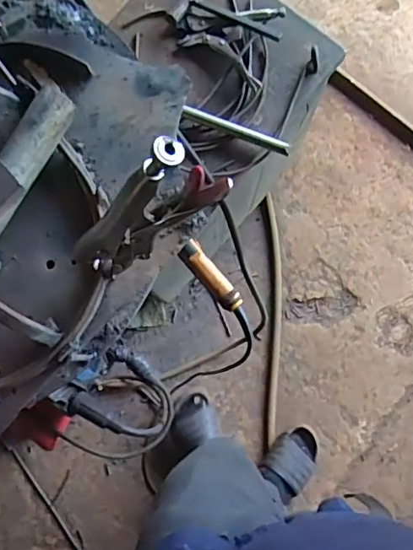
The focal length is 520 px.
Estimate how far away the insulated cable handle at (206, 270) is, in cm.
71.7
